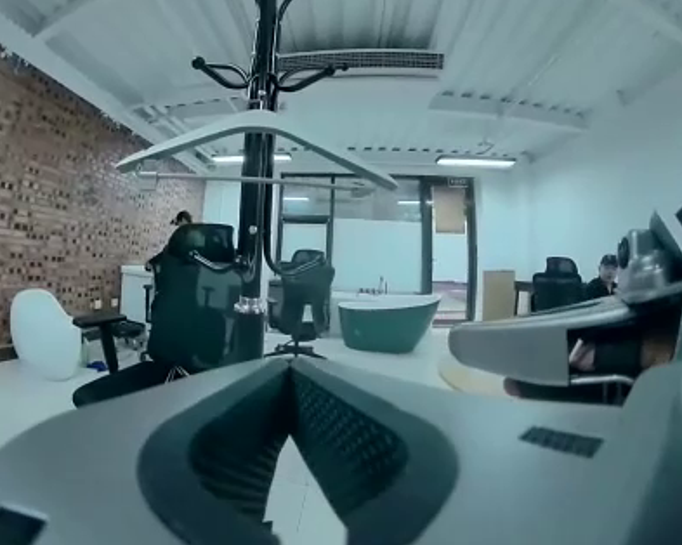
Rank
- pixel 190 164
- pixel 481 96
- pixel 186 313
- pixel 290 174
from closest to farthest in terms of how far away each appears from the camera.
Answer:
pixel 186 313 < pixel 481 96 < pixel 190 164 < pixel 290 174

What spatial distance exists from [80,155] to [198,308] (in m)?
3.40

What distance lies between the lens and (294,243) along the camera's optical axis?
699.6cm

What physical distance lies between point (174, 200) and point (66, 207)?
2.79 meters

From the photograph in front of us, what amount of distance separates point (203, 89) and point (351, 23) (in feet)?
8.03

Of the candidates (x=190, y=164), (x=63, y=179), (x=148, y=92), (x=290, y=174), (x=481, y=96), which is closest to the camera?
(x=63, y=179)

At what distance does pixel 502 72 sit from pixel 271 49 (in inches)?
177.72

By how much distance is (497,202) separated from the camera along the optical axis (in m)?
6.62

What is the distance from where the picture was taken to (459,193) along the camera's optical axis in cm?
700.8

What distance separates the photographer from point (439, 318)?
712.2 cm

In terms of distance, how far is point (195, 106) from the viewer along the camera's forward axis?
363.7 centimetres

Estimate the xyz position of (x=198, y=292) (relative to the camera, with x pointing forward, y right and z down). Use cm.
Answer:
(160.9, -93.9, 16.5)

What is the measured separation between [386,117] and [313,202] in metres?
3.08

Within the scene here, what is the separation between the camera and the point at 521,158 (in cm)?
620.3

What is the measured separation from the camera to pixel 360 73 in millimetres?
2764

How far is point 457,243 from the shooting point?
7081mm

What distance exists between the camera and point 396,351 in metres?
4.97

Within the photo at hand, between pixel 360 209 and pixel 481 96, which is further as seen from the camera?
pixel 360 209

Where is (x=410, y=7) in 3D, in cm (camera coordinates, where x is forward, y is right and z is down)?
(206.8, 97.1, -290.8)

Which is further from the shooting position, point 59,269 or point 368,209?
point 368,209

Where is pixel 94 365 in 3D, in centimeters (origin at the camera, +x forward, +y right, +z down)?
(244.9, -299.1, 137.5)

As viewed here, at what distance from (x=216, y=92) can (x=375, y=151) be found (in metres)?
4.32
